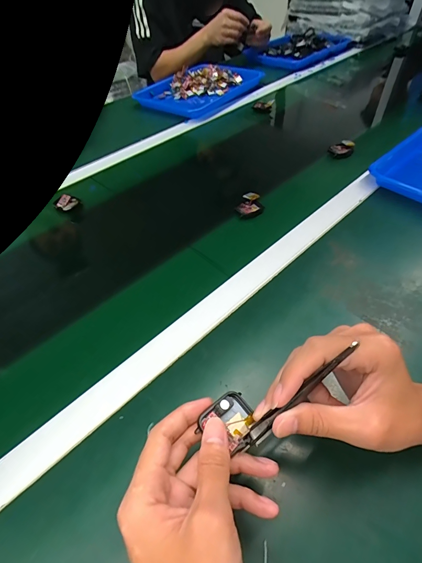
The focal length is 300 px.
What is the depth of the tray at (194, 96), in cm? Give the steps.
Edges: (132, 98), (264, 73)
Real size parallel to the image plane ≈ 37.3 cm
Size in the image = √((264 - 132)² + (98 - 73)²) = 134 px
Distance from the camera = focal length × real size / size in the image = 300 × 37.3 / 134 = 83.5 cm
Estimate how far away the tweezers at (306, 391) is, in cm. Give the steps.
Edges: (248, 440), (358, 341)
Real size parallel to the image plane ≈ 10.3 cm
Size in the image = √((358 - 248)² + (440 - 341)²) = 148 px
Distance from the camera = focal length × real size / size in the image = 300 × 10.3 / 148 = 20.9 cm
